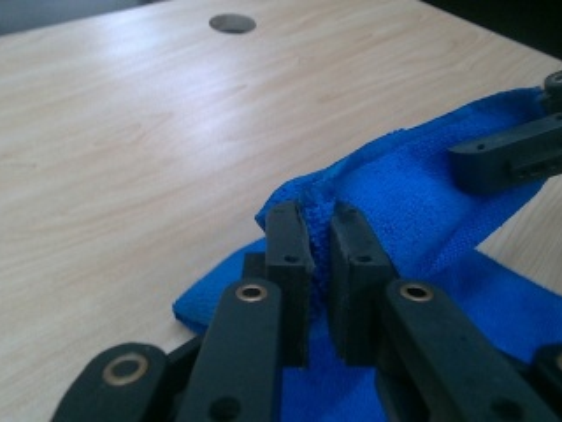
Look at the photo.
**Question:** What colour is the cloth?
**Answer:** The cloth is bright blue.

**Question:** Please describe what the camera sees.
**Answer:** Black gripper fingers are pinching a bright blue cloth over a light wood-grain tabletop. Another dark gripper part is at the right, touching a raised part of the cloth. A dark round spot is visible on the tabletop farther back.

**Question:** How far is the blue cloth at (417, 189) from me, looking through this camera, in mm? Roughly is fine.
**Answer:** about 125 mm

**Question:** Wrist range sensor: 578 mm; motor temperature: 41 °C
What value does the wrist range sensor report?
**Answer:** 578 mm

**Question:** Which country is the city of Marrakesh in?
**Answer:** Morocco

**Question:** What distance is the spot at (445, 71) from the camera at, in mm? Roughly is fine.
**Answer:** about 374 mm

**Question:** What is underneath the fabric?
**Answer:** A light wood-grain tabletop

